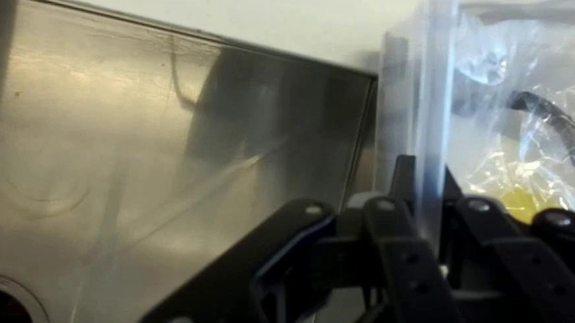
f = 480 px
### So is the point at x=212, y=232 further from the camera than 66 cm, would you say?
No.

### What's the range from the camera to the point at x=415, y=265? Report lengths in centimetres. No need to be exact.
9 cm.

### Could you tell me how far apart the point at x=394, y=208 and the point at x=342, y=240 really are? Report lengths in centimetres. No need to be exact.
2 cm.

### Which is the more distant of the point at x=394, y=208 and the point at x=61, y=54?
The point at x=61, y=54.

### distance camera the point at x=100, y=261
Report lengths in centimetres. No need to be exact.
43 cm.

